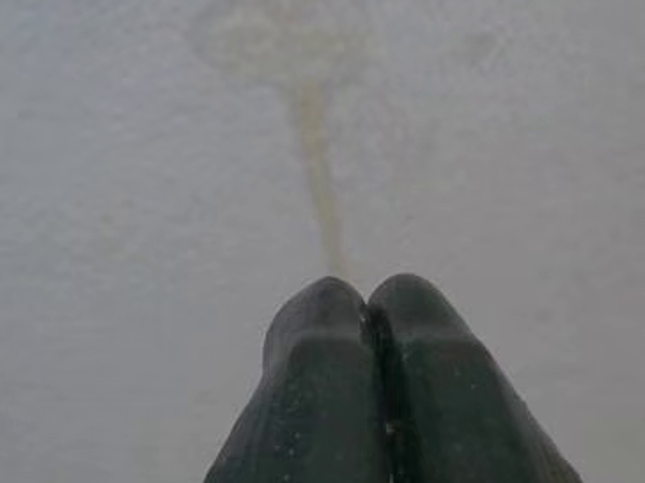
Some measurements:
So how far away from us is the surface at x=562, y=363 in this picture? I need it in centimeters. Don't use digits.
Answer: Thirty-three centimetres.
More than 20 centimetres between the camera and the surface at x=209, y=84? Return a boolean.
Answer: True
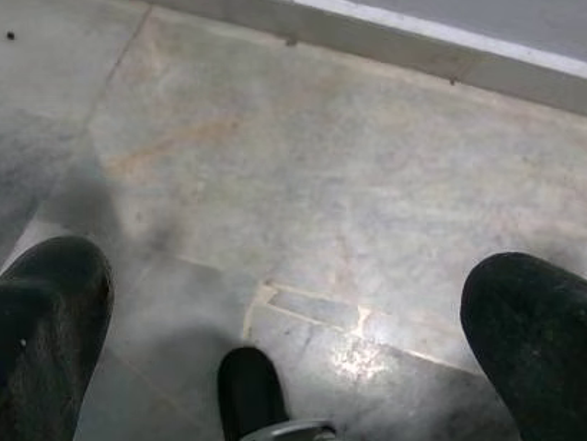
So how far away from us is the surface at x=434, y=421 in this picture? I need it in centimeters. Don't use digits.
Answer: Sixty-seven centimetres.
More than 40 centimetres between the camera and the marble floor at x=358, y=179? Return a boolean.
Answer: True
